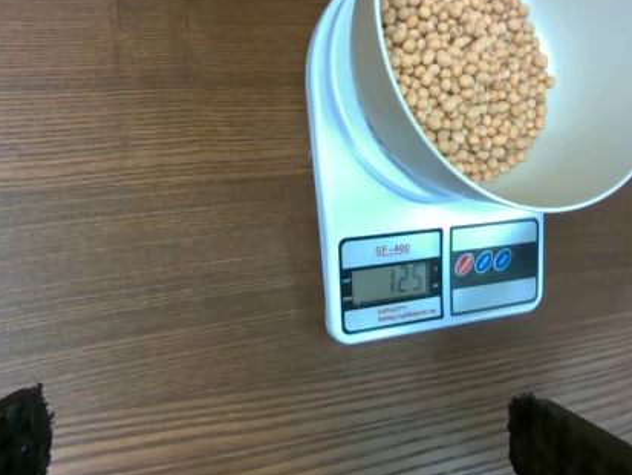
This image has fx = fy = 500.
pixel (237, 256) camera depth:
28 cm
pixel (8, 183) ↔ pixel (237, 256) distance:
12 cm
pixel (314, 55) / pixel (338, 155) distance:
6 cm
